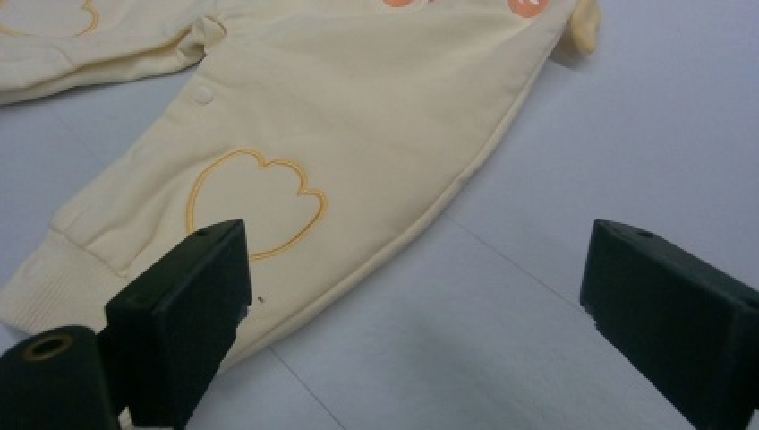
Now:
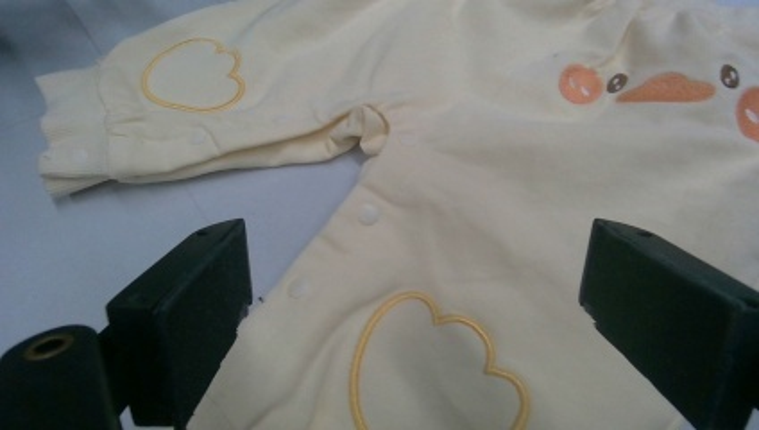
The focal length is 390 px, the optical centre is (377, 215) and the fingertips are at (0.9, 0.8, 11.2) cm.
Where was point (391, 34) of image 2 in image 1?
out of view
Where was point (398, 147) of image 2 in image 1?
[232, 45]
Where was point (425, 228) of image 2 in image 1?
[253, 101]
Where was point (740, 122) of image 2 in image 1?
[510, 3]
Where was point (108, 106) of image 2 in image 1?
out of view
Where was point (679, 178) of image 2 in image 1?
[462, 46]
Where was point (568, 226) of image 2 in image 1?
[374, 89]
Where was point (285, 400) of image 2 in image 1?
[123, 223]
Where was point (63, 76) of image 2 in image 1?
out of view
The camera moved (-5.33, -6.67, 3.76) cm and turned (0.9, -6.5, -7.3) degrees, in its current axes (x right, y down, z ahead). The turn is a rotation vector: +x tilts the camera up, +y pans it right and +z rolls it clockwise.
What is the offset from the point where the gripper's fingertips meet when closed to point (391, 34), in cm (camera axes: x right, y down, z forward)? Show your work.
Same point in image 1: out of view, so can't triangulate
Depth ≈ 24.4 cm
Right of the camera = (x - centre x) · depth / focal length = (391 - 377) · 24.4 / 390 = 0.9 cm
Down from the camera = (y - centre y) · depth / focal length = (34 - 215) · 24.4 / 390 = -11.3 cm
Offset = (right, down, depth) - fingertips = (0.9, -11.3, 24.4) - (0.9, 0.8, 11.2) = (0.0, -12.1, 13.2) cm
Between the fingers? no
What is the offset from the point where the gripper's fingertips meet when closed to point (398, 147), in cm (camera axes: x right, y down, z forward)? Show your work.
Same point in image 1: (232, 45)
Lens distortion: small
Without the rotation = (232, 45) rotated by (-0.9, 6.5, 7.3) degrees = (302, 44)
Parallax in y = 44 - 147 = -103 px
Pixels from centre = 44 - 215 = -171 px
Depth = (focal length · move down - pixels from centre · move ahead) / parallax = (390 · (-6.67) - (-171) · 3.76) / (-103) = (-2601.3 - (-642.96)) / (-103) = -1958.34 / (-103) = 19.0 cm
Right of the camera = (x - centre x) · depth / focal length = (398 - 377) · 19.0 / 390 = 1.0 cm
Down from the camera = (y - centre y) · depth / focal length = (147 - 215) · 19.0 / 390 = -3.3 cm
Offset = (right, down, depth) - fingertips = (1.0, -3.3, 19.0) - (0.9, 0.8, 11.2) = (0.1, -4.1, 7.8) cm
Between the fingers? no
